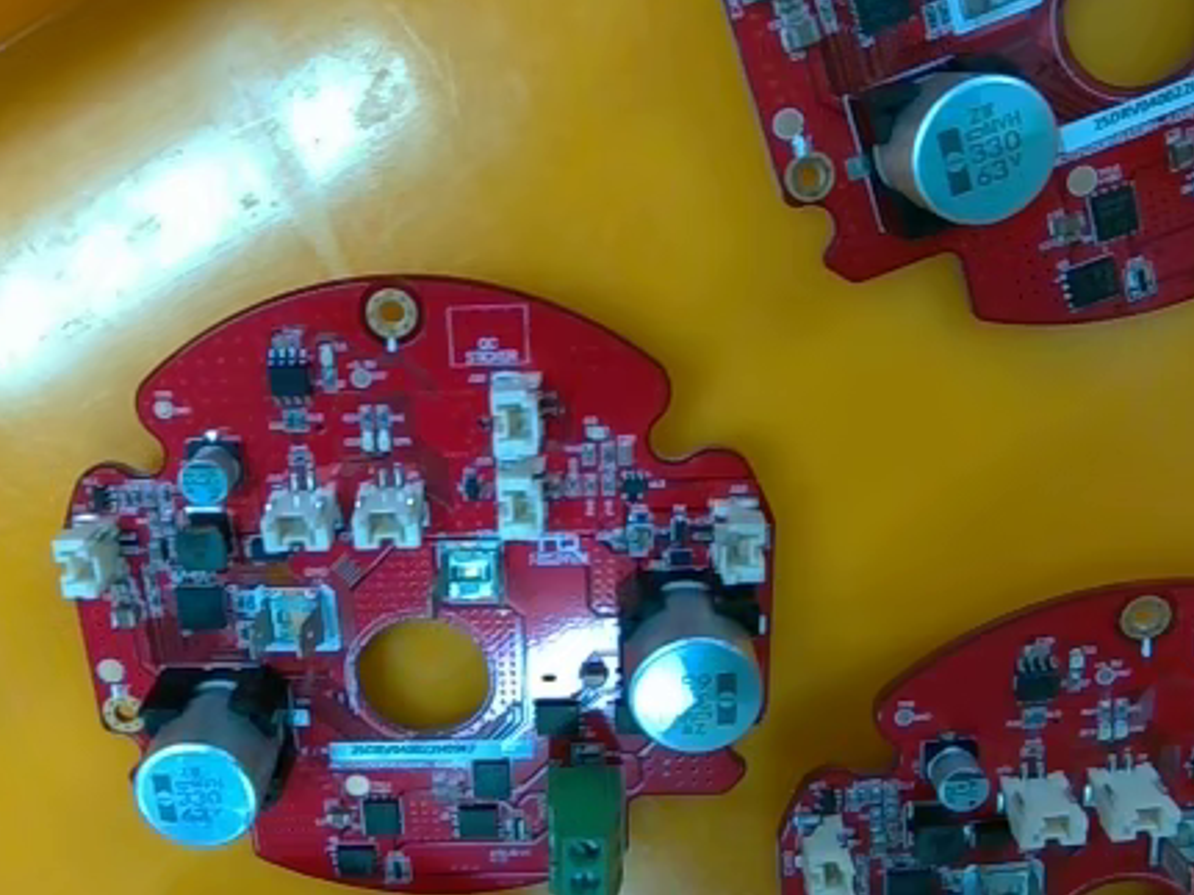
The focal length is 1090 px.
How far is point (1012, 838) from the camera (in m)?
0.141
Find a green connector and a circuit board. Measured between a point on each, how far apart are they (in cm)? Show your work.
Green connector: at (585, 818), depth ~ 14.1 cm
Circuit board: at (896, 18), depth ~ 12.5 cm
Gap in the image plane ~ 10.4 cm
Depth gap = 14.1 - 12.5 = 1.6 cm
Total distance = sqrt(gap in the image plane**2 + depth gap**2) = sqrt(10.4**2 + 1.6**2) = 10.5 cm
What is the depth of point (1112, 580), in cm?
14.7
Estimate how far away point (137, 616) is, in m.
0.143
